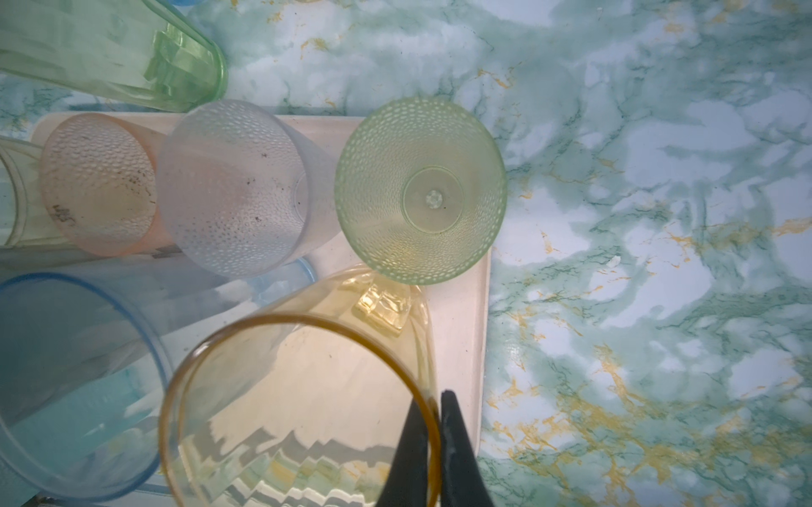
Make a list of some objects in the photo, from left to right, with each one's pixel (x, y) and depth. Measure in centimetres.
clear textured cup: [242, 192], 13.1 cm
green textured cup: [421, 188], 12.5 cm
white tray: [458, 306], 22.8 cm

